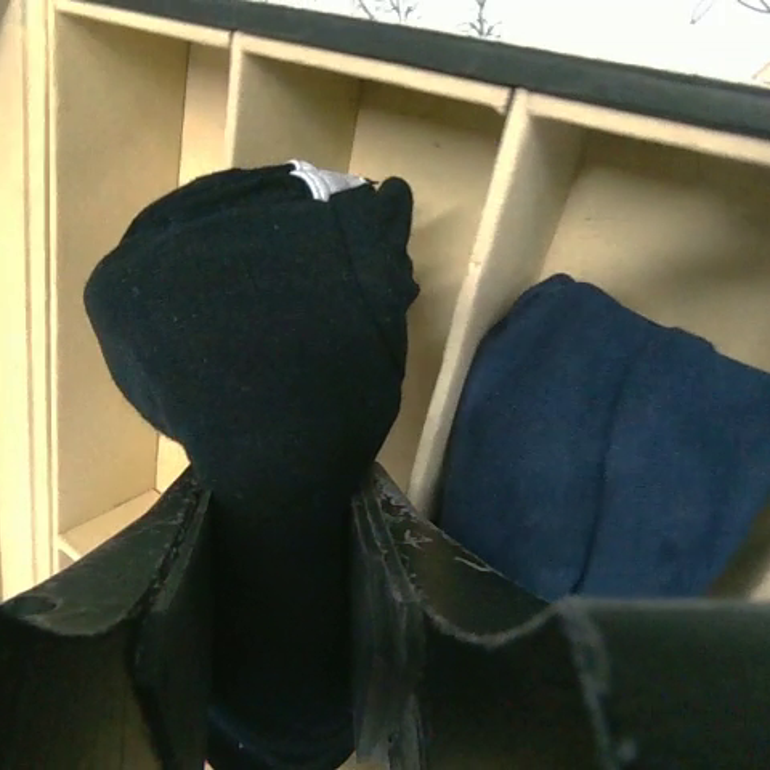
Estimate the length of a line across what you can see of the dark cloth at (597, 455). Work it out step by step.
True span ≈ 4.7 cm
Edges: (464, 393), (747, 526)
Apparent span = √((747 − 464)² + (526 − 393)²) = 313 px
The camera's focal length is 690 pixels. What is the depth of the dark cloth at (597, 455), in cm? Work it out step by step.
Depth = focal length × true span ÷ apparent span = 690 × 4.7 ÷ 313 = 10.4 cm
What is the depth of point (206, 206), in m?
0.123
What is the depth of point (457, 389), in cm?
12.7
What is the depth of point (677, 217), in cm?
13.1
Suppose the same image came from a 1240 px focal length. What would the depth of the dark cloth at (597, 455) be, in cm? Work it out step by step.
Depth = focal length × true span ÷ apparent span = 1240 × 4.7 ÷ 313 = 18.6 cm
